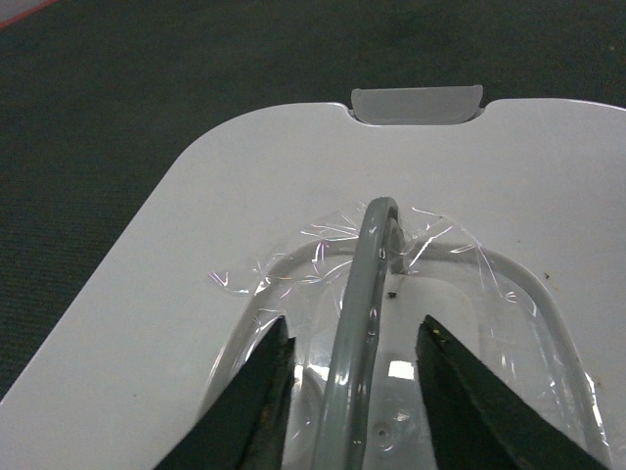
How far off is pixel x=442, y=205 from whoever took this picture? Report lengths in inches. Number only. 6.0
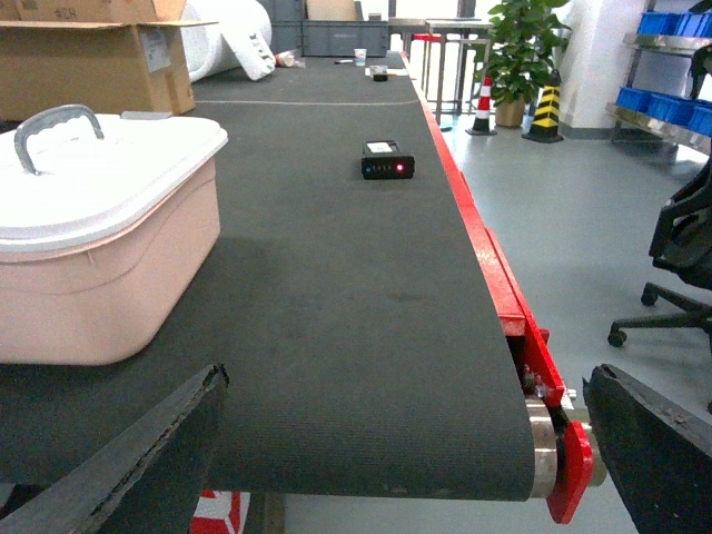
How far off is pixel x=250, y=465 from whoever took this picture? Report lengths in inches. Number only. 13.9
